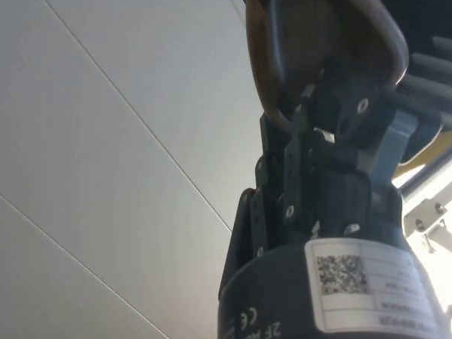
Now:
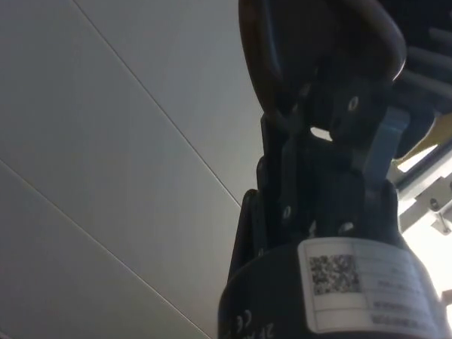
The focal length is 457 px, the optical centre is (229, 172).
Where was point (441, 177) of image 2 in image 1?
[426, 199]
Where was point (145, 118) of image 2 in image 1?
[134, 138]
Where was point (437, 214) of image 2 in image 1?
[422, 234]
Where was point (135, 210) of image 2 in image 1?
[122, 230]
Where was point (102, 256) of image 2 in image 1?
[87, 277]
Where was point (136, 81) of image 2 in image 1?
[125, 101]
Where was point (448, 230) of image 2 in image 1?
[433, 251]
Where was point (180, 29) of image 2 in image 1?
[171, 51]
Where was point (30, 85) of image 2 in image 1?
[18, 104]
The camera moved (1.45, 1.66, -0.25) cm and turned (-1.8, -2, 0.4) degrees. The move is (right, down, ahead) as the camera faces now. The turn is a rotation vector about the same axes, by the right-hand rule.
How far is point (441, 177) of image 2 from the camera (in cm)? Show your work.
Match in image 1: (426, 199)
Lens distortion: small
Corrected for the turn = (426, 199) rotated by (1.8, 2, -0.4) degrees = (445, 183)
Parallax in y = 183 - 177 = 6 px, too small to triangulate
Depth by eye ≈ 150.7 cm
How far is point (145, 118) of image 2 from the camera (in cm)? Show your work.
Match in image 1: (134, 138)
Lens distortion: small
Corrected for the turn = (134, 138) rotated by (1.8, 2, -0.4) degrees = (150, 124)
Parallax in y = 124 - 118 = 6 px, too small to triangulate
Depth by eye ≈ 123.1 cm
